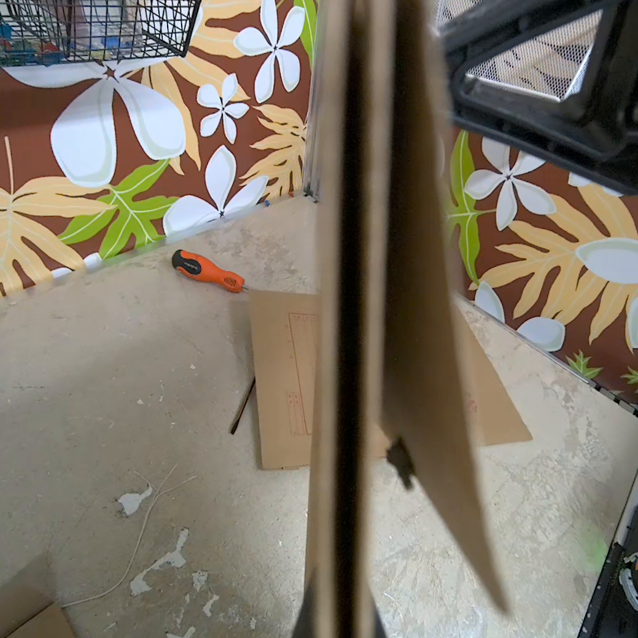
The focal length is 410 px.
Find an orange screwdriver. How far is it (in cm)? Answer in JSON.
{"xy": [196, 266], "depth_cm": 59.5}
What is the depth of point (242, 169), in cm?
75.0
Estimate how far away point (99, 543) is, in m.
0.366
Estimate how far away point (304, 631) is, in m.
0.073
